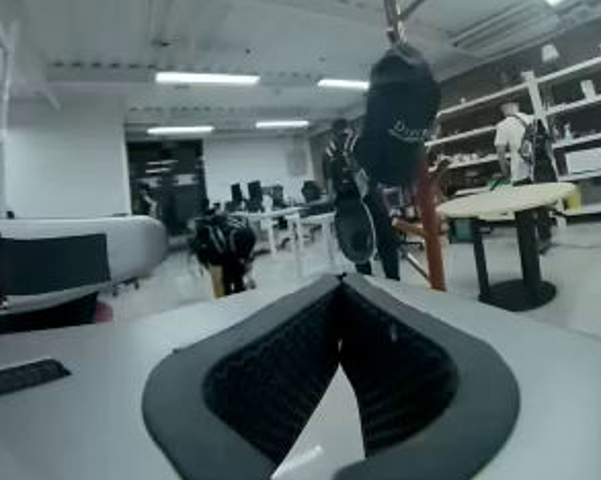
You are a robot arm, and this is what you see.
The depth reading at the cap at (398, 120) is 0.48 m.
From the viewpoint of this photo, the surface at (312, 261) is 4.22 m away.
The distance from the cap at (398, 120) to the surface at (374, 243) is 1.93 m.
